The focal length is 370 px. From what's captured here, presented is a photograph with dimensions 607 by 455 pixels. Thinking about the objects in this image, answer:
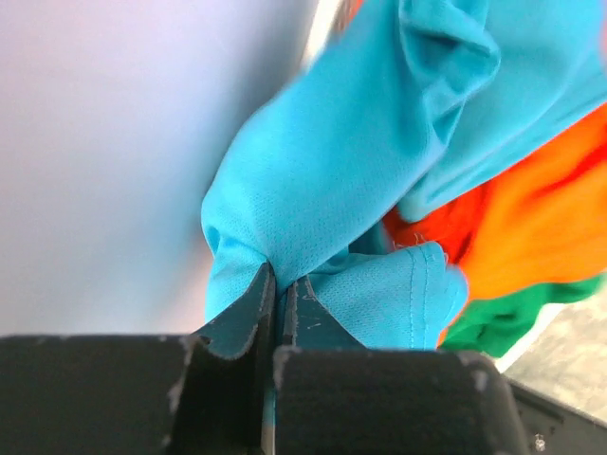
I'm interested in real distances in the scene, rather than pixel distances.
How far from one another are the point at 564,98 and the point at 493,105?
39 mm

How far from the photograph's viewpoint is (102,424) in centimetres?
2.9

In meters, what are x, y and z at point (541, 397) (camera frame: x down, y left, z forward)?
(0.191, -0.273, 0.419)

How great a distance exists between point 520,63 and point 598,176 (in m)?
0.098

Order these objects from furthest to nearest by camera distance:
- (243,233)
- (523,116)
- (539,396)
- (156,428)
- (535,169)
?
(539,396) → (535,169) → (523,116) → (243,233) → (156,428)

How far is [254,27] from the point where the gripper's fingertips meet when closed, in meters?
0.122

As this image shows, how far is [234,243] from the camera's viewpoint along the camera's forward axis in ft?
0.481

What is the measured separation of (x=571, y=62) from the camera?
0.173 m

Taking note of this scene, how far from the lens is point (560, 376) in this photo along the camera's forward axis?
401 millimetres

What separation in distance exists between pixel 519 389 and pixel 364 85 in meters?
0.421

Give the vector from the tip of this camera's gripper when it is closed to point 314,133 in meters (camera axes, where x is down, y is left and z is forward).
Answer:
(-0.057, -0.011, 0.001)

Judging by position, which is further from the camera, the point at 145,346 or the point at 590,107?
the point at 590,107

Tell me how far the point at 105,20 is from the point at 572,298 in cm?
31.3

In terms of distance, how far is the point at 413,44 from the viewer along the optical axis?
166 millimetres

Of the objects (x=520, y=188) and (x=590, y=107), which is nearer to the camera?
(x=590, y=107)

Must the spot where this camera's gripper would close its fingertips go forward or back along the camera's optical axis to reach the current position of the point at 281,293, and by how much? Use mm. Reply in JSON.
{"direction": "back", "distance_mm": 32}

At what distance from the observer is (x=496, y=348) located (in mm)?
307

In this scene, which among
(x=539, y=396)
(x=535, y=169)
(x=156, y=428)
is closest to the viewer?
(x=156, y=428)

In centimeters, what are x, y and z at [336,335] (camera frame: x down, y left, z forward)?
(2.3, -0.7, 8.2)

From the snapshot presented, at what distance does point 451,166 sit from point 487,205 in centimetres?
5.4

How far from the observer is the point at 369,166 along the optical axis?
5.84 inches

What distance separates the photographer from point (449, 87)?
0.162 meters

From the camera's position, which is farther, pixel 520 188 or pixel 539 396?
pixel 539 396

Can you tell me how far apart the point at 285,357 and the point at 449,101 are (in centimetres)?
15.9

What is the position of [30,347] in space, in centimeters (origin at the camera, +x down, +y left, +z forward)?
(1.1, 2.5, 3.3)

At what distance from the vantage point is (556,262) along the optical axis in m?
0.234

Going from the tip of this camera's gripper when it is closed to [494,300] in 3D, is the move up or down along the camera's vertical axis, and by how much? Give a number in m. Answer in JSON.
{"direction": "down", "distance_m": 0.033}
